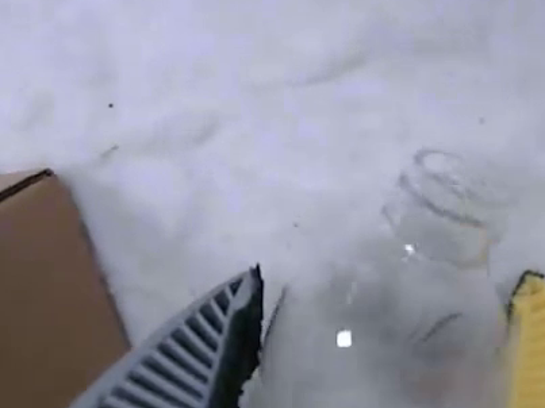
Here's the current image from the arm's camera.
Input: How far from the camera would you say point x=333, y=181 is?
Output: approx. 12.9 centimeters
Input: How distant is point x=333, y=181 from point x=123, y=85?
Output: approx. 4.9 centimeters
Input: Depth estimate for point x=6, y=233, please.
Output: approx. 13.1 centimeters
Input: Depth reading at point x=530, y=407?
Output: approx. 9.1 centimeters
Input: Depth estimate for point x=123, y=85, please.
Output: approx. 13.3 centimeters
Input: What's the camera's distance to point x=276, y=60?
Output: approx. 12.2 centimeters
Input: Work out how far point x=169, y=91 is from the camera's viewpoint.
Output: approx. 13.0 centimeters
